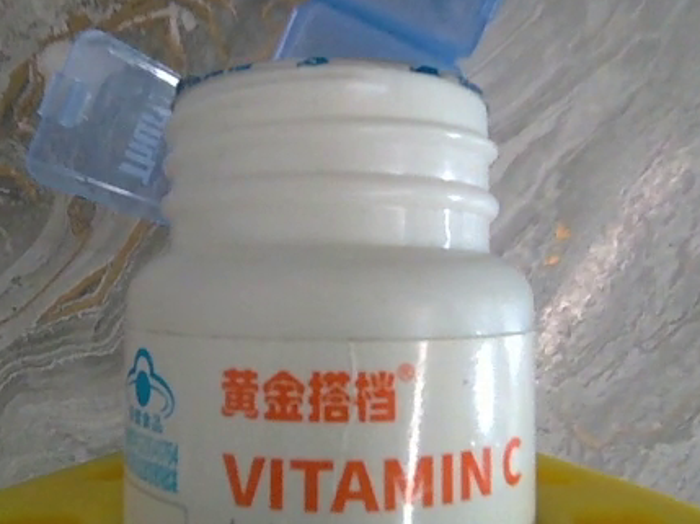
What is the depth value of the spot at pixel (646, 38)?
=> It's 169 millimeters away.
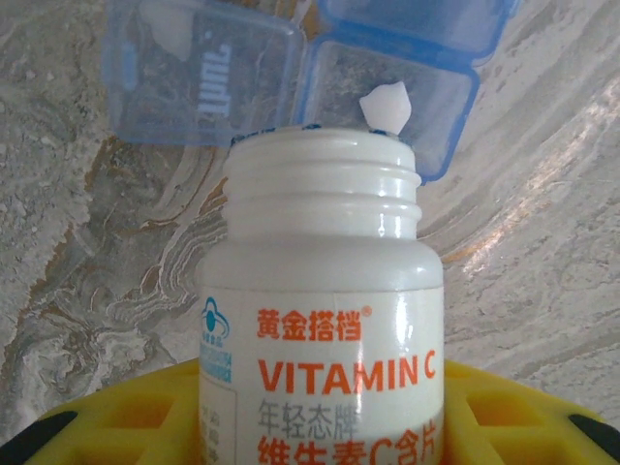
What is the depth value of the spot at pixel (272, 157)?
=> It's 63 millimeters away.
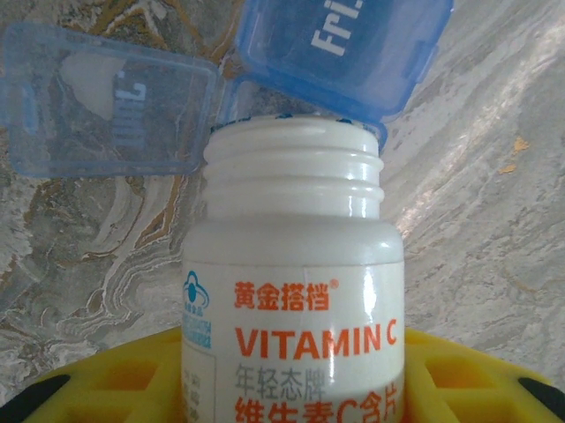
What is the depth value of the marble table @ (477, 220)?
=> It's 114 millimeters away.
